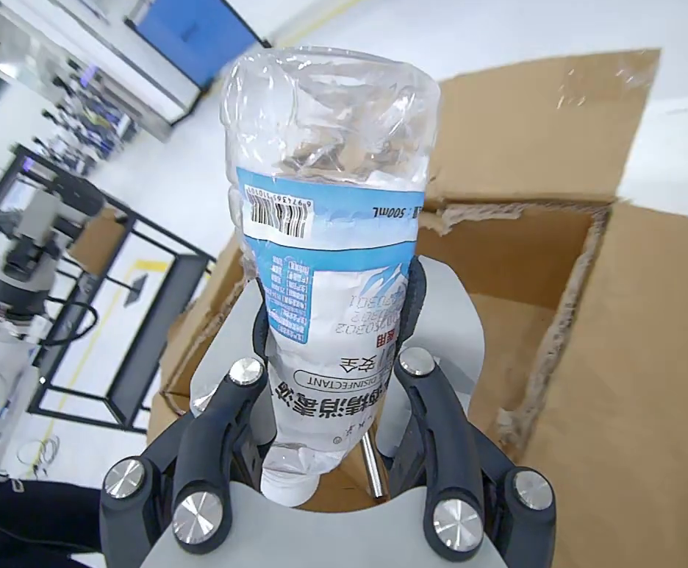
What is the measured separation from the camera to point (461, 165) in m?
0.229

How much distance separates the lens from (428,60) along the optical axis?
167.0 cm

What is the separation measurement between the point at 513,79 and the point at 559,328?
18.1 cm

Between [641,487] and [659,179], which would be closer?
[641,487]

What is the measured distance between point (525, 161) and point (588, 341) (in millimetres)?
109

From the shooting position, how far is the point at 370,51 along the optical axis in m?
2.065

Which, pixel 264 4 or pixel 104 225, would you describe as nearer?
pixel 104 225

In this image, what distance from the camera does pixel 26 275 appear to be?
32.6 centimetres

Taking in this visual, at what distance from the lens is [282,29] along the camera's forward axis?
3.120 metres

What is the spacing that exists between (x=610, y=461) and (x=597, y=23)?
162.6 centimetres

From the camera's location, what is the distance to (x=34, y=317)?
0.353 meters

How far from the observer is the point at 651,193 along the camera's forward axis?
294 millimetres

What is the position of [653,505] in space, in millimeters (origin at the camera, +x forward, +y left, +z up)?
(117, -110, -79)

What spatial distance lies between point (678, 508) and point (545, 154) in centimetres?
17.2

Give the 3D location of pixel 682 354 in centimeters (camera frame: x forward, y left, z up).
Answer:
(12.9, -13.0, -2.7)

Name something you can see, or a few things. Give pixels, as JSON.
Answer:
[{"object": "bottle", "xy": [330, 248]}]

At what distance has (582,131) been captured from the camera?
0.617 ft

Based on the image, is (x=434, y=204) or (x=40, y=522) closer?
(x=434, y=204)
